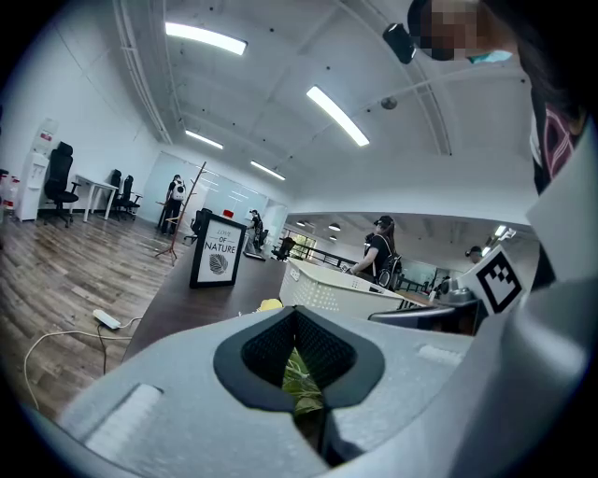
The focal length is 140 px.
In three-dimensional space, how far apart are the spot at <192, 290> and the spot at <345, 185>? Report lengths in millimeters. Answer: about 4049 millimeters
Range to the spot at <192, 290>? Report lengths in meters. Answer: about 0.299 meters
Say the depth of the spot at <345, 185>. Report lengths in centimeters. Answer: about 365.9 centimeters
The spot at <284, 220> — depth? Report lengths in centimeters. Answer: about 536.8 centimeters
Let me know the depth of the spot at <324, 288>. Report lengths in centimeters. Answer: about 28.0 centimeters
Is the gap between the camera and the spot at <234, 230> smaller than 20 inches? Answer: yes
